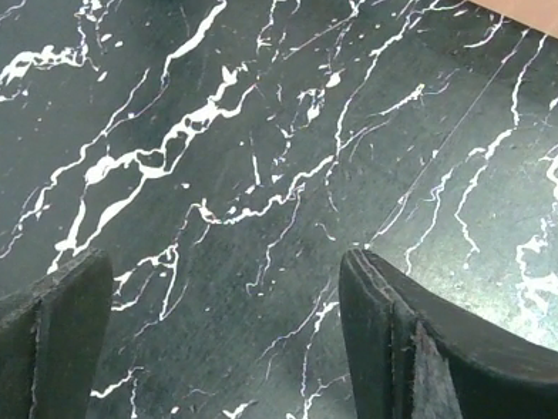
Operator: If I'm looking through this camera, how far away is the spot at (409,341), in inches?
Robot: I'd say 3.6 inches.
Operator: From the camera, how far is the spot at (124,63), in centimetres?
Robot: The camera is 34.8 centimetres from the spot at (124,63).
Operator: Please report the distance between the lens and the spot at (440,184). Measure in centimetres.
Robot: That's 28.4 centimetres.
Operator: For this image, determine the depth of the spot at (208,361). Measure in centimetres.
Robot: Estimated at 28.6 centimetres.
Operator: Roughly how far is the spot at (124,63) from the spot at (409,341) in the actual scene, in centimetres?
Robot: 30.3 centimetres or so.
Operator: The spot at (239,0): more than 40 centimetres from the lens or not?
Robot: No.
